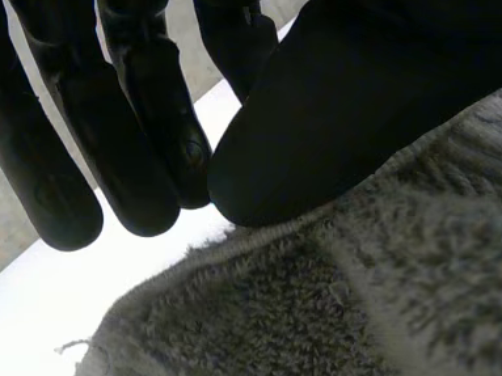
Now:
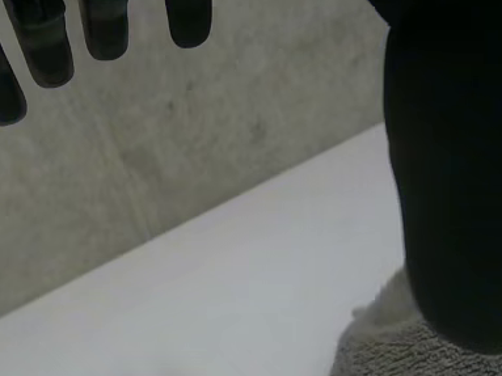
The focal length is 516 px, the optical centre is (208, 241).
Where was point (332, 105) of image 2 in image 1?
out of view
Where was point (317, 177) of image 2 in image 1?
out of view
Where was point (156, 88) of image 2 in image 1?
out of view
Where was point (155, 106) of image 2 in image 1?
out of view
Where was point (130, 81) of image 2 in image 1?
out of view
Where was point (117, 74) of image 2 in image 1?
out of view
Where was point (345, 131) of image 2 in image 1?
out of view
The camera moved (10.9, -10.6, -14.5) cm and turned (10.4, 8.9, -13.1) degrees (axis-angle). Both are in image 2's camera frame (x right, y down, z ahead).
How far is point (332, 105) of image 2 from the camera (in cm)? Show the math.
Match in image 1: out of view, so can't triangulate
Depth ≈ 79.0 cm
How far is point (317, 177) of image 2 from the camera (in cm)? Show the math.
Match in image 1: out of view, so can't triangulate
Depth ≈ 71.7 cm
